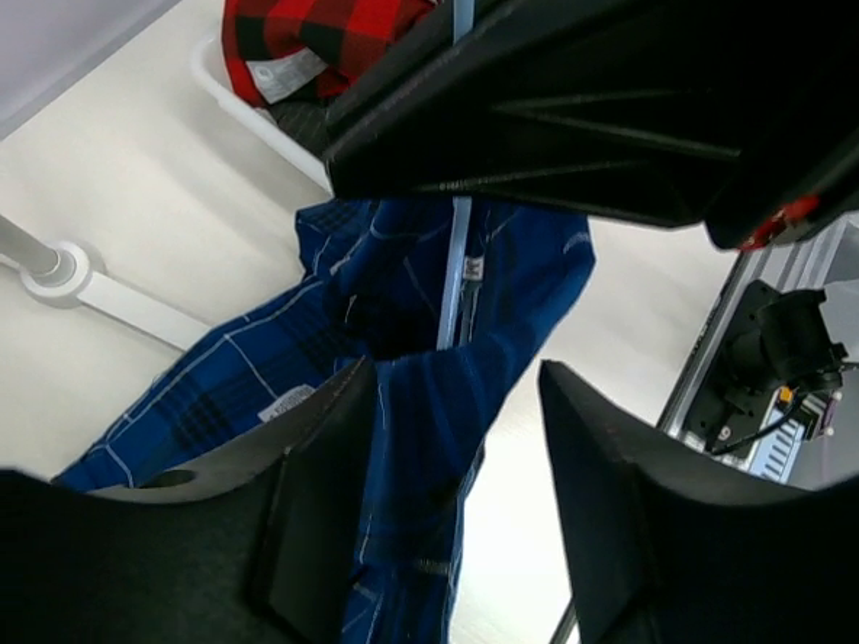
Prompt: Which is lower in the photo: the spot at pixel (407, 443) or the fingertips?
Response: The spot at pixel (407, 443)

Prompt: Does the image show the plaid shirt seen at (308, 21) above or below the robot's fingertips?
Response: Above

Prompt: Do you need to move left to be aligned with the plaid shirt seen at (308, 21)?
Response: Yes

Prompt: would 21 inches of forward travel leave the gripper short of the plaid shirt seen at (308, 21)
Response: No

